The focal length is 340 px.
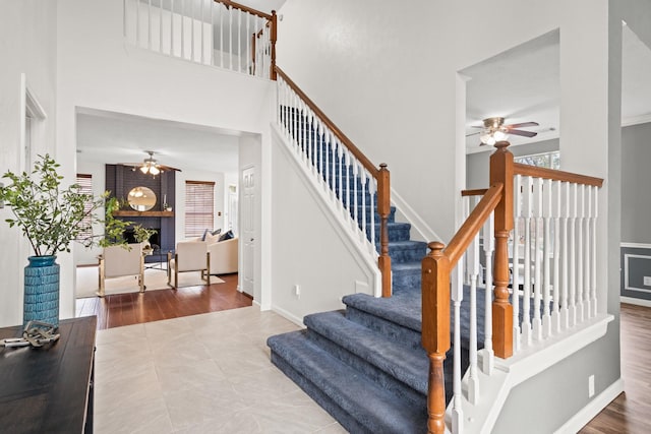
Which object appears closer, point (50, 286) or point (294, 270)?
point (50, 286)

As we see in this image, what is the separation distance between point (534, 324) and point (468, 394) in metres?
0.58

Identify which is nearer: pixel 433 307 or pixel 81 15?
pixel 433 307

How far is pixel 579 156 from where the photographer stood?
8.39 feet

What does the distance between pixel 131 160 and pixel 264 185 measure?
6.03 m

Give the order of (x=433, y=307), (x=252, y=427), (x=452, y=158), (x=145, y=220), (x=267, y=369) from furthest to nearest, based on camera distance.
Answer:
1. (x=145, y=220)
2. (x=452, y=158)
3. (x=267, y=369)
4. (x=252, y=427)
5. (x=433, y=307)

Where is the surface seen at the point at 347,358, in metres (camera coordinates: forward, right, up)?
(2.52, 0.16, -1.04)

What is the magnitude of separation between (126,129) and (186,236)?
534 cm

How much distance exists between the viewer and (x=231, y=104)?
4.57 meters

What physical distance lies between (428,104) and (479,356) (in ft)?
9.31

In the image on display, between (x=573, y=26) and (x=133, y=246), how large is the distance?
643cm

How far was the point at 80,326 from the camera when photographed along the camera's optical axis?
71.7 inches

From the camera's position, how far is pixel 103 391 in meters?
2.56

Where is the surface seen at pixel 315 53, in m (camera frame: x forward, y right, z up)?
(6.06, -0.17, 2.88)

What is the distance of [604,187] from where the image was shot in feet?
7.93

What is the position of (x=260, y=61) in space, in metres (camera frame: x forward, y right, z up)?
(5.88, -1.10, 2.66)

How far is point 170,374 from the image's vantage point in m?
2.84

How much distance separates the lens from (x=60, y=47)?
3553 millimetres

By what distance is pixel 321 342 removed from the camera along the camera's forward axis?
2859mm

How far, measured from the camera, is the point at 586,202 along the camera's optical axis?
2.33m

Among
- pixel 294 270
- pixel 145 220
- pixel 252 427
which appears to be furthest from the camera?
pixel 145 220

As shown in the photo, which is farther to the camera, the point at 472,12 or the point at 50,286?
the point at 472,12

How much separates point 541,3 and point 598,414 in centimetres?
309
